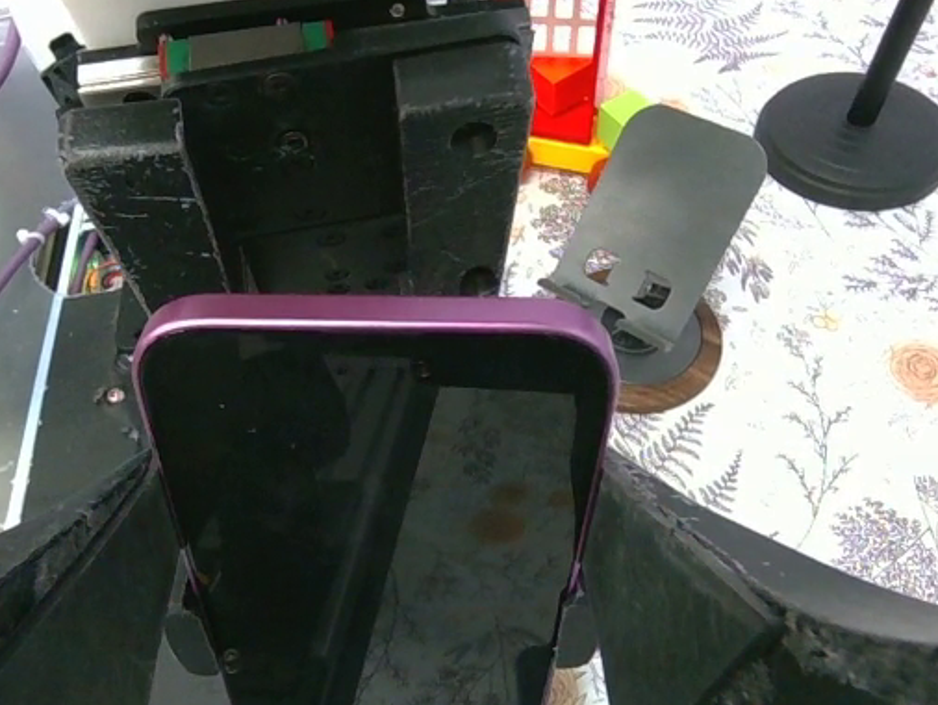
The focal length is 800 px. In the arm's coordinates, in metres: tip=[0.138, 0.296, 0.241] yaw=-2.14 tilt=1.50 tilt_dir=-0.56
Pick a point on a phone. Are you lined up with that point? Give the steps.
Phone: at (386, 540)
Where the gripper would land if it went straight down: (377, 461)
Gap right in the picture ≈ 0.002 m
Gap up in the picture ≈ -0.020 m
Picture right, in the arm's axes = (cos(yaw), sin(yaw)) = (cos(-2.14), sin(-2.14)) = (-0.539, -0.842)
Picture up, in the arm's axes = (-sin(yaw), cos(yaw)) = (0.842, -0.539)
Move = gap right × picture right + gap up × picture up = 0.002 × (-0.539, -0.842) + (-0.020) × (0.842, -0.539) = (-0.018, 0.009) m
New position = tip + move = (0.138, 0.296) + (-0.018, 0.009) = (0.120, 0.305) m
Distance to move = √((-0.018)² + 0.009²) = 0.02012 m
Lined up (within 0.02 m)? 0.02012 ≥ 0.02, so no
